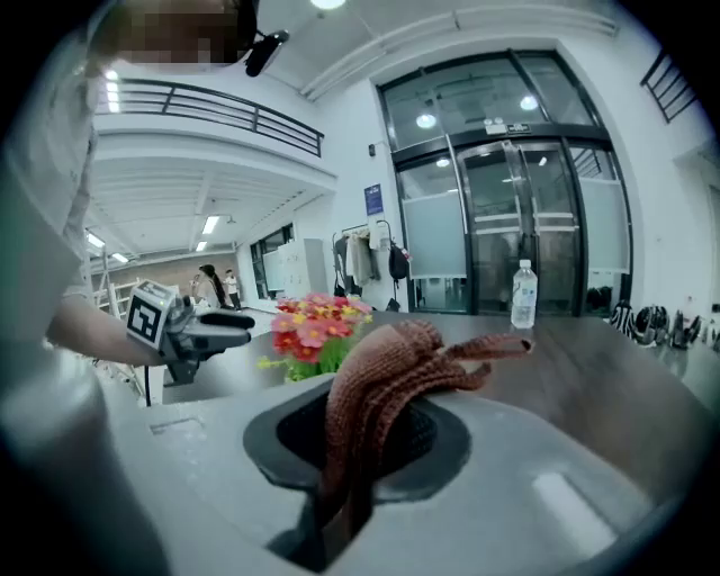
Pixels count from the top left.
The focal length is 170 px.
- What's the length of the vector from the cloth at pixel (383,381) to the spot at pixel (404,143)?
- 3.29 metres
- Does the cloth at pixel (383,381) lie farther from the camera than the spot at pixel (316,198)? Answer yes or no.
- no
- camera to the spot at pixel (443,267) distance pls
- 2.33 metres
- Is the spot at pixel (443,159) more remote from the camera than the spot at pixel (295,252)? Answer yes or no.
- no
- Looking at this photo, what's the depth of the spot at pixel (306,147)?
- 2.38 metres
